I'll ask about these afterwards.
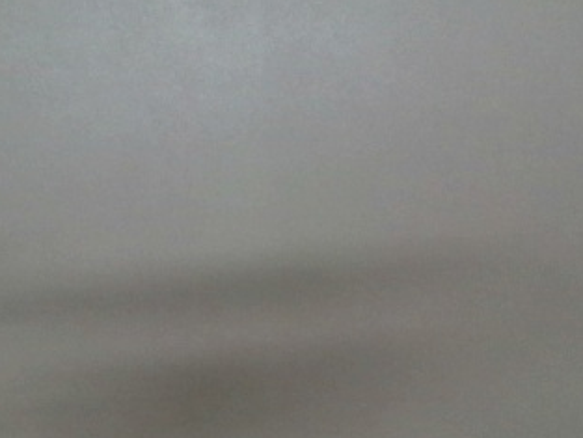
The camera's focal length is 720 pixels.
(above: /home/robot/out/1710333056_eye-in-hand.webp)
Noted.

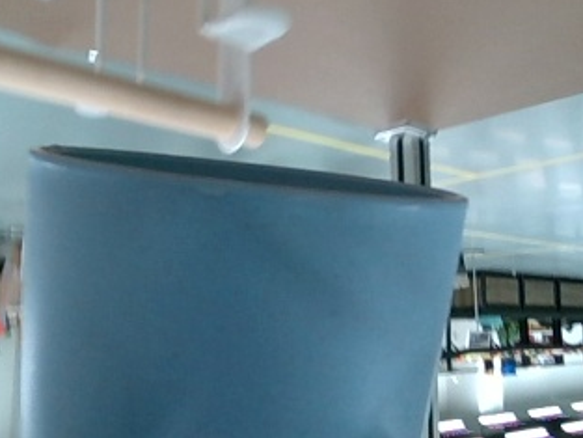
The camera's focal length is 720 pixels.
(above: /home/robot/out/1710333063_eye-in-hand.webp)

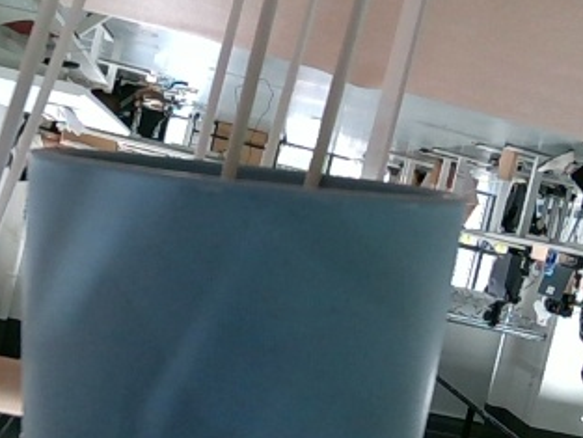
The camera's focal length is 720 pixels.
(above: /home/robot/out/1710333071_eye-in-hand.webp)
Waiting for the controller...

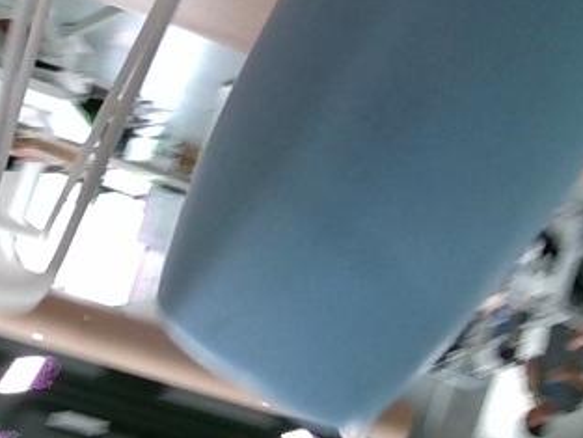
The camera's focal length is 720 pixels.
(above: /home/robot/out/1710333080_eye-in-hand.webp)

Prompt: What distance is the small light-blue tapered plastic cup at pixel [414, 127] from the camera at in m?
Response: 0.127 m

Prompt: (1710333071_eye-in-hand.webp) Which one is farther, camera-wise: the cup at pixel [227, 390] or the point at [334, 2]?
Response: The point at [334, 2]

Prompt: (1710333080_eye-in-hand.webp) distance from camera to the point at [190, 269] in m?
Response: 0.146 m

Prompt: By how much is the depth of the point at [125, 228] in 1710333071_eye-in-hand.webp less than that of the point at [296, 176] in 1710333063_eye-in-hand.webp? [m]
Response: 0.034 m

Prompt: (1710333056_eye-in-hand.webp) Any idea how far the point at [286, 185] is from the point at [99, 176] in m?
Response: 0.135 m

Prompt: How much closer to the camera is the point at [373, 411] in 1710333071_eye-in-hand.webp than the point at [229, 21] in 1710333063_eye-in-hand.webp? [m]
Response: 0.137 m

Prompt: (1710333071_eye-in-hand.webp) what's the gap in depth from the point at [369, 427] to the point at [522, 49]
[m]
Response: 0.274 m

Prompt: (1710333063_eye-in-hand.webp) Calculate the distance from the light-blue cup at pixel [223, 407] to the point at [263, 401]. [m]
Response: 0.005 m

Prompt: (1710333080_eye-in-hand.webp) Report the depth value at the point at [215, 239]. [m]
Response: 0.143 m

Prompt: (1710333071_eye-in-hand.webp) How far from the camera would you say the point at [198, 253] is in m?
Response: 0.094 m

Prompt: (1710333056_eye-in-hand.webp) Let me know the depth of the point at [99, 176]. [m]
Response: 0.519 m

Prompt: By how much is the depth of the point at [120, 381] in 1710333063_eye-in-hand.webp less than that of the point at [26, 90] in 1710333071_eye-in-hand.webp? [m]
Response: 0.076 m

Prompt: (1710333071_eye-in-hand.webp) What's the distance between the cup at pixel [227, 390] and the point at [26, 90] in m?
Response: 0.108 m

